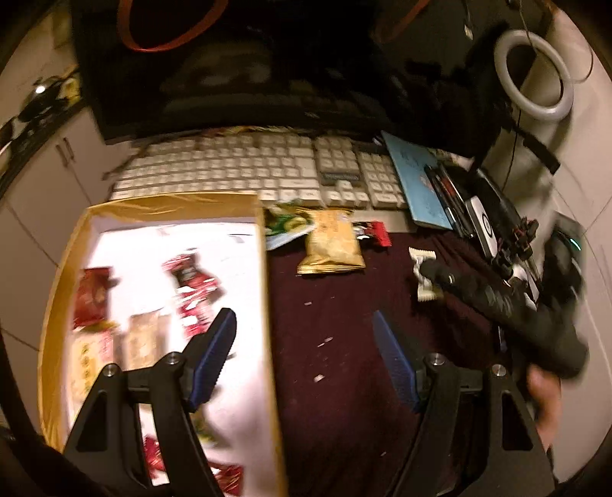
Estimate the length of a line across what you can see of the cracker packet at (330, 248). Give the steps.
Physical size ≈ 6.6 cm
Edges: (329, 209), (331, 272)
Size in pixels = sqrt((331 - 329)^2 + (272 - 209)^2) = 63 px
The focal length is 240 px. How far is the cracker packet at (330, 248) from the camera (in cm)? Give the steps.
Depth = focal length * physical size / size in pixels = 240 * 6.6 / 63 = 25.1 cm
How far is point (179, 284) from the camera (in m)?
0.192
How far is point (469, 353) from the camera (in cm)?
20.2
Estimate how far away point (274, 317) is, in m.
0.209
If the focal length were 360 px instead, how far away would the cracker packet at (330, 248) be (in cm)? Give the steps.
Depth = focal length * physical size / size in pixels = 360 * 6.6 / 63 = 37.7 cm
